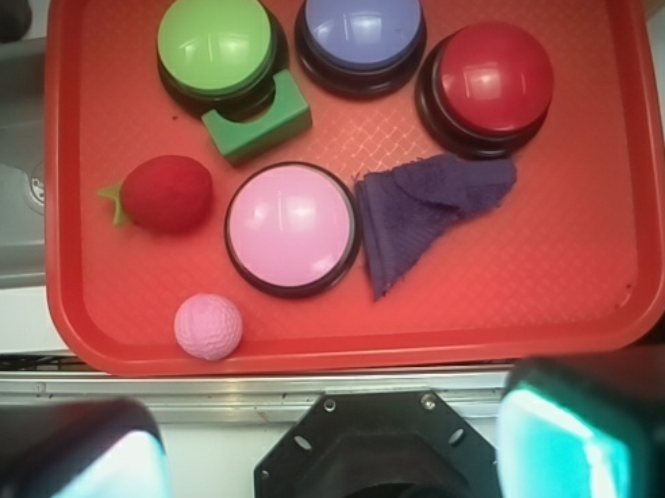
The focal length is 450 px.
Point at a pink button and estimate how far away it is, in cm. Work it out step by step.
Location: (291, 227)
Edges: (292, 162), (292, 296)
Size in the image = 296 - 162 = 134 px
Real size ~ 8.0 cm
Depth = focal length * real size / size in the image = 450 * 8.0 / 134 = 26.9 cm
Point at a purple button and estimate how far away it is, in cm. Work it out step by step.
Location: (362, 23)
Edges: (300, 19), (422, 19)
Size in the image = 422 - 300 = 122 px
Real size ~ 7.6 cm
Depth = focal length * real size / size in the image = 450 * 7.6 / 122 = 28.0 cm
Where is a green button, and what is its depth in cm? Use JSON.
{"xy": [215, 41], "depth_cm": 26.2}
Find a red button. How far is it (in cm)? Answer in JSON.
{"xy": [487, 83], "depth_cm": 26.6}
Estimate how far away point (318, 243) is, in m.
0.26
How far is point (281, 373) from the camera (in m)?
0.28
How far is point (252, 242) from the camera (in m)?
0.26
